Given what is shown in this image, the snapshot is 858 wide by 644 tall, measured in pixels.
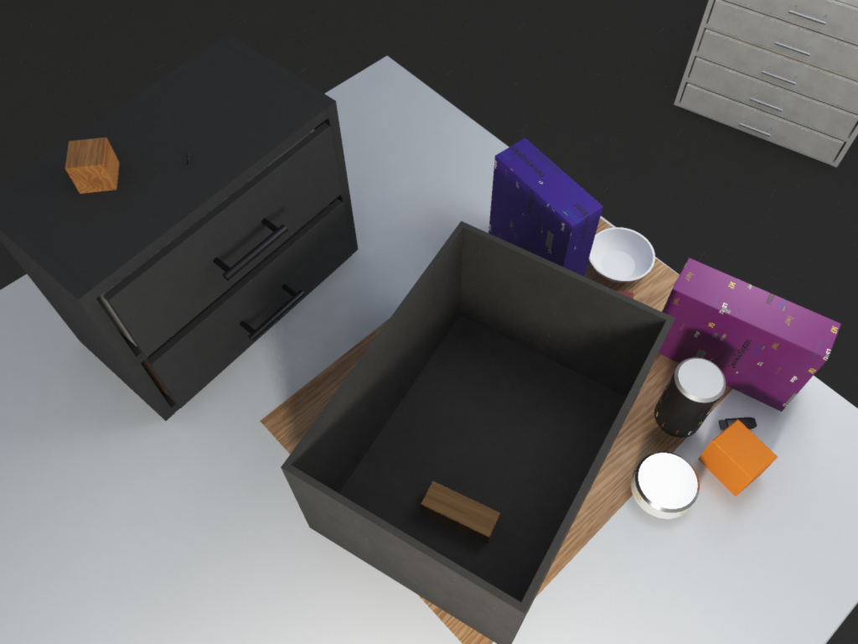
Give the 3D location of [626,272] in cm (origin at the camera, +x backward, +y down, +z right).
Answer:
(-124.4, -7.9, 31.7)

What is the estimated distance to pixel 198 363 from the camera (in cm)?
108.2

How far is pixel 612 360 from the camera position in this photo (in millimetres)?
1077

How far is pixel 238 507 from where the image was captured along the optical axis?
3.456ft

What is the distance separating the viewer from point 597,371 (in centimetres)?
111.8

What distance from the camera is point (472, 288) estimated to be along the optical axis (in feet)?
3.70

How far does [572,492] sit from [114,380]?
27.14 inches

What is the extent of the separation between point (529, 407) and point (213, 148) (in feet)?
1.83

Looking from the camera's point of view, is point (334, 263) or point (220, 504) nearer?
point (220, 504)

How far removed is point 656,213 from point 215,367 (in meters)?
1.73

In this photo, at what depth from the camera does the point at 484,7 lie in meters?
3.00

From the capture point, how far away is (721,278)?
1.05 metres

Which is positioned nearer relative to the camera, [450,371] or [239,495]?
[239,495]

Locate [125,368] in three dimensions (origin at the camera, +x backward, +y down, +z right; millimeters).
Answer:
(-1006, 60, -394)

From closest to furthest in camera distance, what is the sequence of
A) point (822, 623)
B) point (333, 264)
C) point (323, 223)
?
point (822, 623)
point (323, 223)
point (333, 264)

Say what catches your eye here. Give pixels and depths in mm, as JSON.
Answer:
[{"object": "box", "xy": [542, 208], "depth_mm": 1075}, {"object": "block", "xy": [736, 457], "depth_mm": 1011}]

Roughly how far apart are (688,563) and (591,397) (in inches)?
10.10

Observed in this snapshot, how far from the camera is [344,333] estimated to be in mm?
1197
